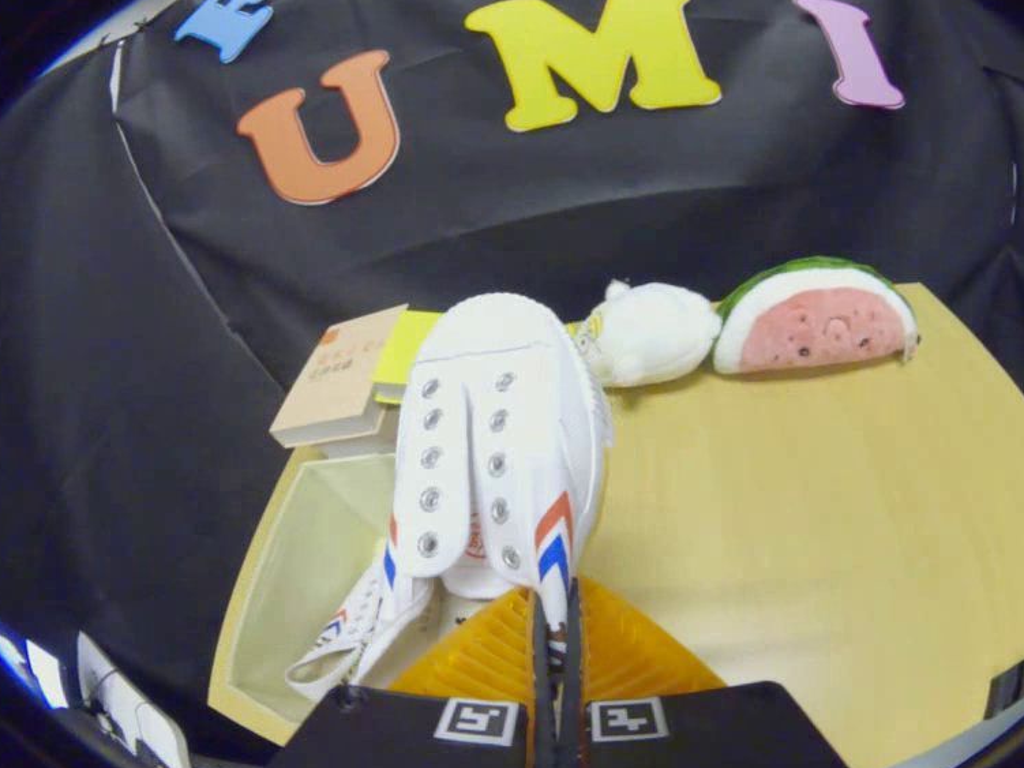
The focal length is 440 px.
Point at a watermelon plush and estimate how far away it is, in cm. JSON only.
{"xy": [816, 313], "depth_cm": 45.0}
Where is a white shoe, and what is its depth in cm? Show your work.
Location: (507, 422)
Edge pixels: (399, 440), (600, 489)
Apparent size = √((600 − 399)² + (489 − 440)²) = 207 px
Actual size ≈ 7.5 cm
Distance = focal length × actual size / apparent size = 440 × 7.5 / 207 = 15.9 cm
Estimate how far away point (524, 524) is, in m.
0.135
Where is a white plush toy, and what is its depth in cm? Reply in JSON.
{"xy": [646, 333], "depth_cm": 50.7}
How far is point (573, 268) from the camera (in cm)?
70.8
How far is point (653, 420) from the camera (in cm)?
52.5
